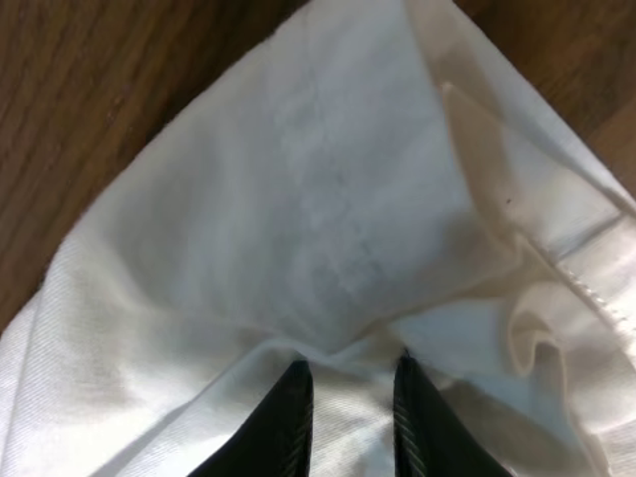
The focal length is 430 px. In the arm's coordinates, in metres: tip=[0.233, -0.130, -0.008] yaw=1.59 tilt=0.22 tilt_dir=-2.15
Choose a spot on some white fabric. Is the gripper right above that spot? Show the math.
White fabric: pixel (359, 213)
Going straight down, the gripper lands at: (353, 393)
Offset right in the image ≈ 0.002 m
Offset up in the image ≈ 0.042 m
Image right, in the arm's axes = (cos(yaw), sin(yaw)) = (cos(1.59), sin(1.59)) = (-0.019, 1.000)
Image up, in the arm's axes = (-sin(yaw), cos(yaw)) = (-1.000, -0.019)
Move = offset right · image right + offset up · image up = 0.002 · (-0.019, 1.000) + 0.042 · (-1.000, -0.019) = (-0.042, 0.001) m
New position = tip + move = (0.233, -0.130) + (-0.042, 0.001) = (0.191, -0.129) m
Length of the move = √((-0.042)² + 0.001²) = 0.042 m
Lined up (within 0.02 m)? 0.042 ≥ 0.02, so no
